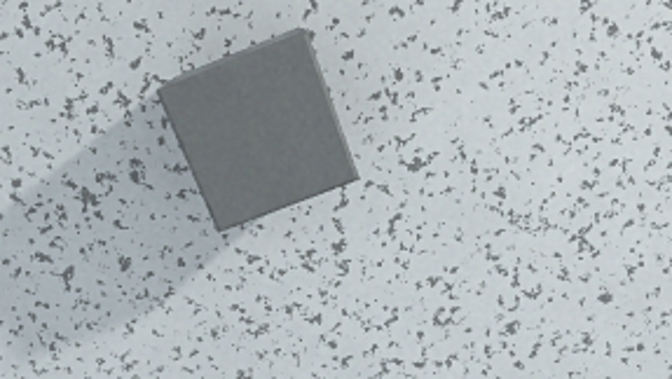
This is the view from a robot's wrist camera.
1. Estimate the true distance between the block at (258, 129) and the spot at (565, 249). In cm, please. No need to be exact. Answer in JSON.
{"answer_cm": 14}
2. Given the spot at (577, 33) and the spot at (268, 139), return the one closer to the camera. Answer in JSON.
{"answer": "spot at (268, 139)"}
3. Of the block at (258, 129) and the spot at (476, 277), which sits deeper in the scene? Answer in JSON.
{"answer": "spot at (476, 277)"}
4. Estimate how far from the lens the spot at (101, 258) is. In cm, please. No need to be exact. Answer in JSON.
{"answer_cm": 25}
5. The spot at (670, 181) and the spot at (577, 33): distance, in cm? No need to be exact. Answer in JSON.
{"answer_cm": 7}
